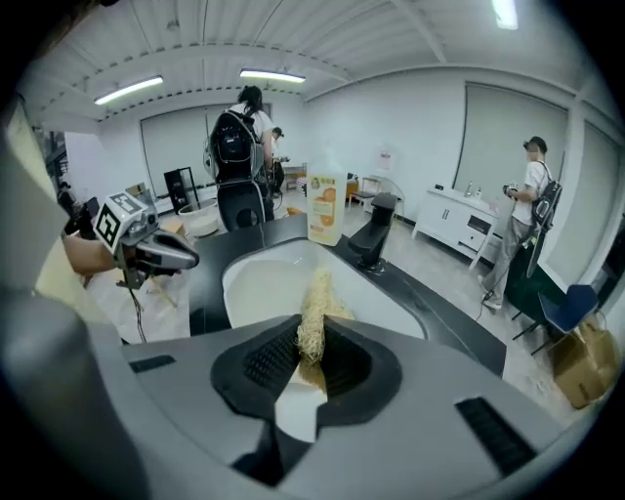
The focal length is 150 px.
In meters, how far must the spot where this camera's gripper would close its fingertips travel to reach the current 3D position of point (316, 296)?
0.017

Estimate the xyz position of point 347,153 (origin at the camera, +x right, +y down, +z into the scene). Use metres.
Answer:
(0.793, -2.074, 3.008)

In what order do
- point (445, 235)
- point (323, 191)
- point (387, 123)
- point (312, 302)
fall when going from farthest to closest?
point (387, 123), point (445, 235), point (323, 191), point (312, 302)

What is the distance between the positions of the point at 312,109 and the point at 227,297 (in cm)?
489.7

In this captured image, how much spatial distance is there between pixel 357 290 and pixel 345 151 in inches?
139.93

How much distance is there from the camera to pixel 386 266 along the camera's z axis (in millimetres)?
360

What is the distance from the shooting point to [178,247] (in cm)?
22.3

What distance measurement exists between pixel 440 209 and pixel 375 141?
71.62 inches

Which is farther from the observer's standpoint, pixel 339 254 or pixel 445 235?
pixel 445 235

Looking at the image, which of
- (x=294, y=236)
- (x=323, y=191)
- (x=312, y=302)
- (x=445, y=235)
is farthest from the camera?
(x=445, y=235)

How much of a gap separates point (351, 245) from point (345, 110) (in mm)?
3865

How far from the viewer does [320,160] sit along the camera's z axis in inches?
13.07

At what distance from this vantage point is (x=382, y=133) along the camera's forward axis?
2213 millimetres

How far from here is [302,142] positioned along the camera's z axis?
388.7cm

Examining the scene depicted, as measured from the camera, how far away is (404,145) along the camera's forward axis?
2.005 metres

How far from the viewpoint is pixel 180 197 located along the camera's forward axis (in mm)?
2771

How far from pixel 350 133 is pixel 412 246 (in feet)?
8.848

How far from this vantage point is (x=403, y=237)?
2.034 metres

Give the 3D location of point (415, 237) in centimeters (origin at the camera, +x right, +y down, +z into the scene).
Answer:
(161.9, -10.5, 203.6)

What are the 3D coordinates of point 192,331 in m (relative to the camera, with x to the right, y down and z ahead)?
(-0.221, 0.161, 0.203)

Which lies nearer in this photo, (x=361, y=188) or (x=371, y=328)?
(x=371, y=328)

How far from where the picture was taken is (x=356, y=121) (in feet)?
8.185

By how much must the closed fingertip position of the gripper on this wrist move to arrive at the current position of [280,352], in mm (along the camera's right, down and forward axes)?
(-12, 11, -31)

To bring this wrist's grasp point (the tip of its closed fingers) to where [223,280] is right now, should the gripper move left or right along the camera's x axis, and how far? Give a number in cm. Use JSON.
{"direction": "left", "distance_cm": 20.8}

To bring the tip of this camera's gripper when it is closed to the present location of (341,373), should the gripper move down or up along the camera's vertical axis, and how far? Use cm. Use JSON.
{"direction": "down", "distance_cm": 2.5}

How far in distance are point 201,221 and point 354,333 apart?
262.9 cm

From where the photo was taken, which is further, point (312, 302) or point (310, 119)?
point (310, 119)
